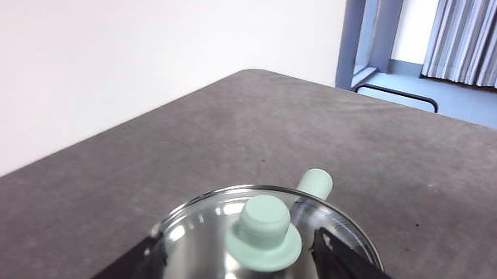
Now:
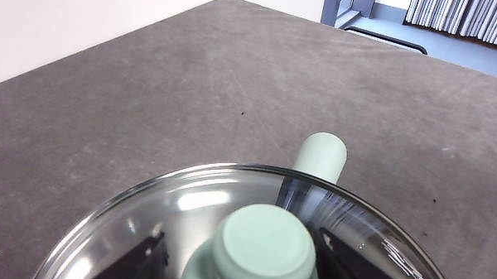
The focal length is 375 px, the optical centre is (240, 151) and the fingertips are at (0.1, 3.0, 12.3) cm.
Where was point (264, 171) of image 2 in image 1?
[273, 190]
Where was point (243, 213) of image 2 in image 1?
[255, 198]
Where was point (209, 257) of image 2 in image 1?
[239, 225]
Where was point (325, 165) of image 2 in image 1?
[317, 190]
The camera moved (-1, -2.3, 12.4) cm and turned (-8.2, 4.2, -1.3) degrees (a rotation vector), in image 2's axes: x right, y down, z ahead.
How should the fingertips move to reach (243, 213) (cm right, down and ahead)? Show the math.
Match in image 1: (255, 198)
Lens distortion: small
Without the rotation = (255, 198) rotated by (8.2, -4.2, 1.3) degrees = (227, 144)
Disparity in y = 144 - 213 = -69 px
Pixels from centre = 144 - 151 = -7 px
Depth = (focal length * move down - pixels from centre * move ahead) / disparity = (375 * (-2.3) - (-7) * 12.4) / (-69) = (-862.5 - (-86.8)) / (-69) = -775.7 / (-69) = 11.2 cm
Right of the camera = (x - centre x) * depth / focal length = (243 - 240) * 11.2 / 375 = 0.1 cm
Down from the camera = (y - centre y) * depth / focal length = (213 - 151) * 11.2 / 375 = 1.9 cm
From the fingertips = (right, down, depth) - fingertips = (0.1, 1.9, 11.2) - (0.1, 3.0, 12.3) = (0.0, -1.1, -1.1) cm
Between the fingers? maybe
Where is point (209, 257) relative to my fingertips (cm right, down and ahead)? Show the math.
Match in image 1: (239, 225)
Lens distortion: small
Without the rotation = (239, 225) rotated by (8.2, -4.2, 1.3) degrees = (211, 170)
Disparity in y = 170 - 257 = -87 px
Pixels from centre = 170 - 151 = 19 px
Depth = (focal length * move down - pixels from centre * move ahead) / disparity = (375 * (-2.3) - 19 * 12.4) / (-87) = (-862.5 - 235.6) / (-87) = -1098.1 / (-87) = 12.6 cm
Right of the camera = (x - centre x) * depth / focal length = (209 - 240) * 12.6 / 375 = -1.0 cm
Down from the camera = (y - centre y) * depth / focal length = (257 - 151) * 12.6 / 375 = 3.6 cm
From the fingertips = (right, down, depth) - fingertips = (-1.0, 3.6, 12.6) - (0.1, 3.0, 12.3) = (-1.1, 0.6, 0.3) cm
Between the fingers? yes
